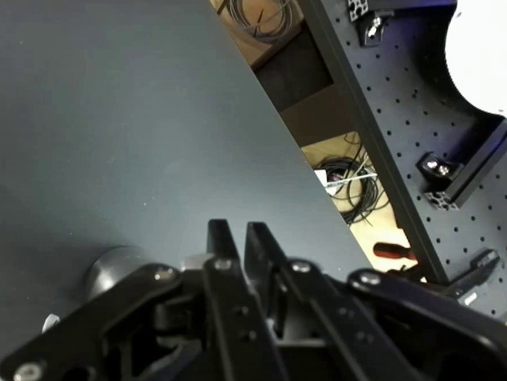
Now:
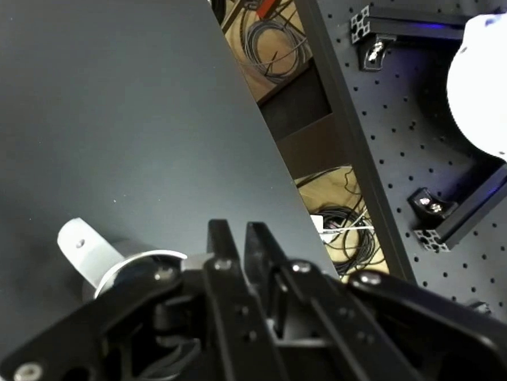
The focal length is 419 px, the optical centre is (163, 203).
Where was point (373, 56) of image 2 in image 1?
[372, 32]
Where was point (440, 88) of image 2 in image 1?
[439, 54]
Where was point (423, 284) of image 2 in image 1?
[437, 242]
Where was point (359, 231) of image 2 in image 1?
[362, 180]
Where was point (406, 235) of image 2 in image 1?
[417, 198]
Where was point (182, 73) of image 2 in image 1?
[190, 72]
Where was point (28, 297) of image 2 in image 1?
[80, 303]
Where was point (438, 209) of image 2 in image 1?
[445, 171]
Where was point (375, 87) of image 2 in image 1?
[377, 61]
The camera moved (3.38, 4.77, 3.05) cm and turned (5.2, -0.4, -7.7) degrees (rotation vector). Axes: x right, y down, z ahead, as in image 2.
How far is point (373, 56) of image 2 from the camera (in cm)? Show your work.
Match in image 1: (372, 32)
Lens distortion: small
Corrected for the turn = (372, 32) rotated by (-5.2, 0.4, 7.7) degrees = (388, 103)
Shift in y = 103 − 56 = 47 px
Pixels from centre = 103 − 203 = -100 px
Depth = (focal length × move down − pixels from centre × move ahead) / shift = (419 × 4.77 − (-100) × 3.05) / 47 = (1998.63 − (-305)) / 47 = 2303.63 / 47 = 49.0 cm
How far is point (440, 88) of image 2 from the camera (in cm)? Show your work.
Match in image 1: (439, 54)
Lens distortion: small
Corrected for the turn = (439, 54) rotated by (-5.2, 0.4, 7.7) degrees = (451, 132)
Shift in y = 132 − 88 = 44 px
Pixels from centre = 132 − 203 = -71 px
Depth = (focal length × move down − pixels from centre × move ahead) / shift = (419 × 4.77 − (-71) × 3.05) / 44 = (1998.63 − (-216.55)) / 44 = 2215.18 / 44 = 50.3 cm
